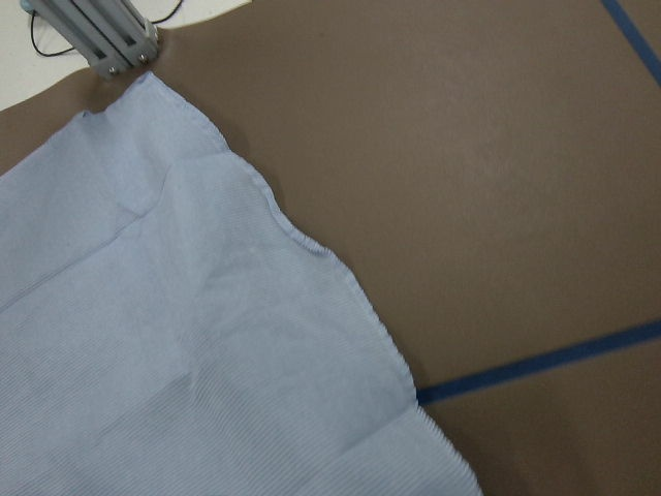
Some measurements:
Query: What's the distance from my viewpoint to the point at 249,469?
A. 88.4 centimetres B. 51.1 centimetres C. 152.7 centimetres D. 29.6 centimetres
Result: D
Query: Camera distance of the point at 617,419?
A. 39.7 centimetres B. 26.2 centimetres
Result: B
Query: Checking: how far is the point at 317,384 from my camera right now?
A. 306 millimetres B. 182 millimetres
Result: A
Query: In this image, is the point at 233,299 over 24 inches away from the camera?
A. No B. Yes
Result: A
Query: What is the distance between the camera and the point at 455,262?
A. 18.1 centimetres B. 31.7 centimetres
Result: B
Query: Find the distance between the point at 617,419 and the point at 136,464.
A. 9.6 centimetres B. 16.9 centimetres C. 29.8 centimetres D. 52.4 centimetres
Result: C
